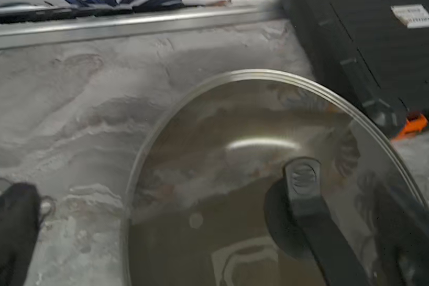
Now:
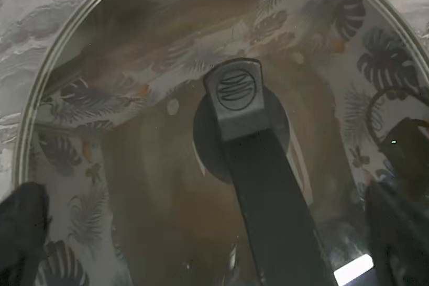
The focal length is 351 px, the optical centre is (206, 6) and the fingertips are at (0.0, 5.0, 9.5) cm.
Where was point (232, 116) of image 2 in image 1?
[299, 198]
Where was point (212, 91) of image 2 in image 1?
[288, 177]
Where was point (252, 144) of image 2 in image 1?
[315, 220]
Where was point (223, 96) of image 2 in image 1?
[295, 182]
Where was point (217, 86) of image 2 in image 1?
[291, 174]
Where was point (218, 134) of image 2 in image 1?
[289, 210]
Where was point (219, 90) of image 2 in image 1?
[293, 177]
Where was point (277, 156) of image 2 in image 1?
[334, 230]
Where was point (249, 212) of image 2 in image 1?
[324, 265]
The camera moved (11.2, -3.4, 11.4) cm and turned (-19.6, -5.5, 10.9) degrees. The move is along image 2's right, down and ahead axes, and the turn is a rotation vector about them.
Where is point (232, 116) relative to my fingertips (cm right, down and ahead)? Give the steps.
Same point in image 1: (299, 198)
Lens distortion: small
With the camera's turn undone = (299, 198) rotated by (19.6, 5.5, -10.9) degrees = (346, 45)
Parallax in x = 346 - 232 = 114 px
Pixels from centre = 346 - 206 = 140 px
Depth = (focal length * move right - pixels from centre * move ahead) / parallax = (351 * 11.2 - 140 * 11.4) / 114 = (3931.2 - 1596) / 114 = 2335.2 / 114 = 20.5 cm
Right of the camera ≈ 1.5 cm
Down from the camera ≈ 6.0 cm
From the fingertips = (right, down, depth) - fingertips = (1.5, 6.0, 20.5) - (0.0, 5.0, 9.5) = (1.5, 1.0, 11.0) cm
Between the fingers? no
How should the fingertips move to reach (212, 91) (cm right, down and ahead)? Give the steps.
Same point in image 1: (288, 177)
Lens distortion: small
With the camera's turn undone = (288, 177) rotated by (19.6, 5.5, -10.9) degrees = (334, 29)
Parallax in x = 334 - 212 = 122 px
Pixels from centre = 334 - 206 = 128 px
Depth = (focal length * move right - pixels from centre * move ahead) / parallax = (351 * 11.2 - 128 * 11.4) / 122 = (3931.2 - 1459.2) / 122 = 2472 / 122 = 20.3 cm
Right of the camera ≈ 0.4 cm
Down from the camera ≈ 4.6 cm
From the fingertips = (right, down, depth) - fingertips = (0.4, 4.6, 20.3) - (0.0, 5.0, 9.5) = (0.4, -0.4, 10.8) cm
Between the fingers? no
